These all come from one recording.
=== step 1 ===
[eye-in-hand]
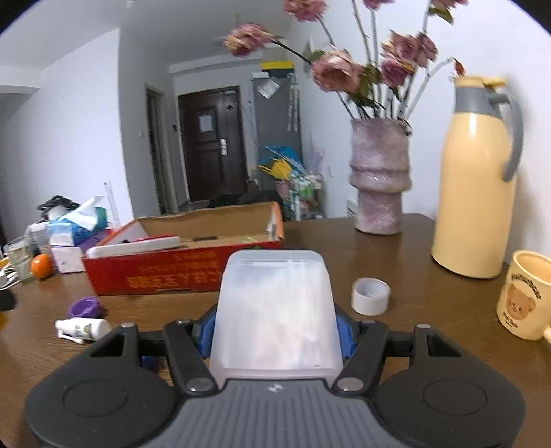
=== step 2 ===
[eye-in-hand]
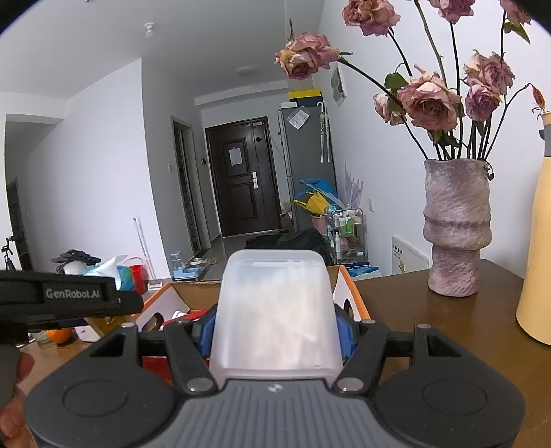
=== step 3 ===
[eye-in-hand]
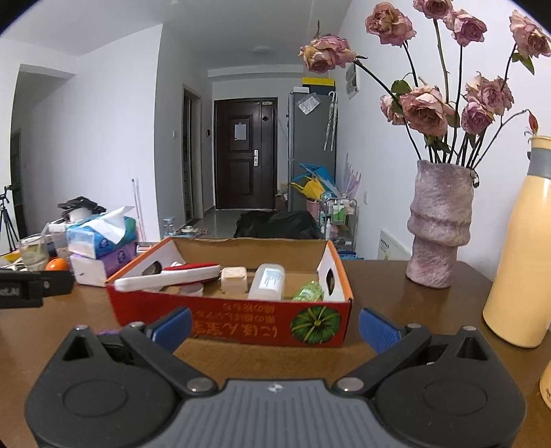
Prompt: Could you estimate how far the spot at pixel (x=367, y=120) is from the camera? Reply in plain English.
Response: From where the picture was taken, the spot at pixel (x=367, y=120) is about 63.1 in away.

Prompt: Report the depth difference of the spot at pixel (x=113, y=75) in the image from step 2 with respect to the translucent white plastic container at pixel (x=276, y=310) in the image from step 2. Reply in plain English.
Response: Measured from the camera, the spot at pixel (x=113, y=75) in the image from step 2 sits behind the translucent white plastic container at pixel (x=276, y=310) in the image from step 2 by 75.7 in.

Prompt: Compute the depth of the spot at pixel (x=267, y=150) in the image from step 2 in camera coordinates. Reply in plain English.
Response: The camera is separated from the spot at pixel (x=267, y=150) in the image from step 2 by 173.0 in.

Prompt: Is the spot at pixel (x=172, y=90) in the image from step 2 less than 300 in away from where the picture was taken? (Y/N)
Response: Y

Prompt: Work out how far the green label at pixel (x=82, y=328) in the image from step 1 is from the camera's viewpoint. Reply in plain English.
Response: The picture puts the green label at pixel (x=82, y=328) in the image from step 1 at a depth of 9.4 in.

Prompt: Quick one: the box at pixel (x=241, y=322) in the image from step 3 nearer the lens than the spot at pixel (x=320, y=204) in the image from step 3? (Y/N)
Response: Y

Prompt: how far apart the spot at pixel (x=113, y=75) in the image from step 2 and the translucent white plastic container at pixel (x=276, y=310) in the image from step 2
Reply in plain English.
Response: Straight-line distance, the spot at pixel (x=113, y=75) in the image from step 2 to the translucent white plastic container at pixel (x=276, y=310) in the image from step 2: 134.3 in.

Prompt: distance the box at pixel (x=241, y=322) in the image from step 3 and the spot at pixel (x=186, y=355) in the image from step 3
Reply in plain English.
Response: A string stretched from the box at pixel (x=241, y=322) in the image from step 3 to the spot at pixel (x=186, y=355) in the image from step 3 would measure 3.2 in.

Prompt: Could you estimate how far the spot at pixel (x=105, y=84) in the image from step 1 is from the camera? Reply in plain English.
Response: The spot at pixel (x=105, y=84) in the image from step 1 appears at a camera distance of 74.5 in.

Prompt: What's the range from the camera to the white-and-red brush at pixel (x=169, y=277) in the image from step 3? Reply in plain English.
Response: The white-and-red brush at pixel (x=169, y=277) in the image from step 3 appears at a camera distance of 13.4 in.

